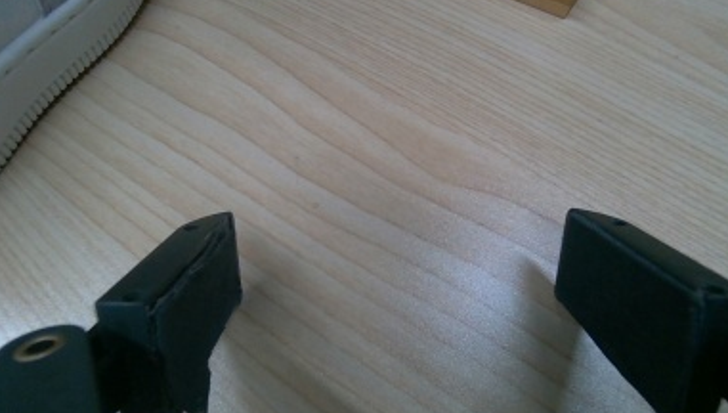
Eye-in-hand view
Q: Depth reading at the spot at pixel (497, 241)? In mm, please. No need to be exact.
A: 113
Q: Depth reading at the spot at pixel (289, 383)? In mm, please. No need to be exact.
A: 95
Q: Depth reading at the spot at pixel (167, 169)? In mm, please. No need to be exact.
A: 122
